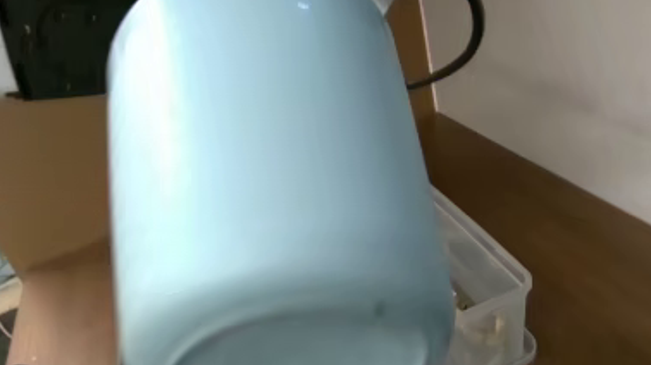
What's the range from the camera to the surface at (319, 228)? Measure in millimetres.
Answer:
About 86 millimetres from the camera.
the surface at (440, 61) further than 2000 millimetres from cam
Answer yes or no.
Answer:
no
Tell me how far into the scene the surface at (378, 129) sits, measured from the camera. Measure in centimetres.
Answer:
Depth: 10.4 centimetres.
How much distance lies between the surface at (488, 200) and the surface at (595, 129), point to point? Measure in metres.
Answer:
It comes to 0.168 metres.
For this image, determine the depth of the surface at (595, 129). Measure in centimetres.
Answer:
It's 71.4 centimetres away.
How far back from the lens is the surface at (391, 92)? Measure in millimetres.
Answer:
It's 117 millimetres away.
